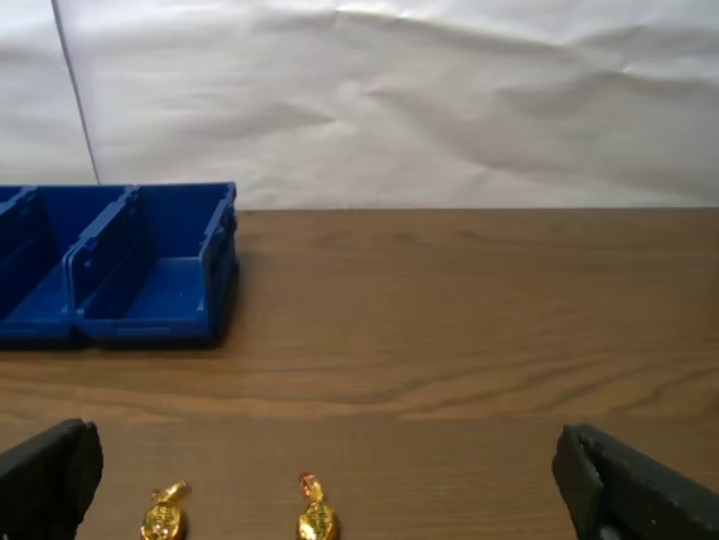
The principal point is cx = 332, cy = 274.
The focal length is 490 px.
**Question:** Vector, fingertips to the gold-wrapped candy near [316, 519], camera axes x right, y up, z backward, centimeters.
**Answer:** [-0.8, -9.3, -14.7]

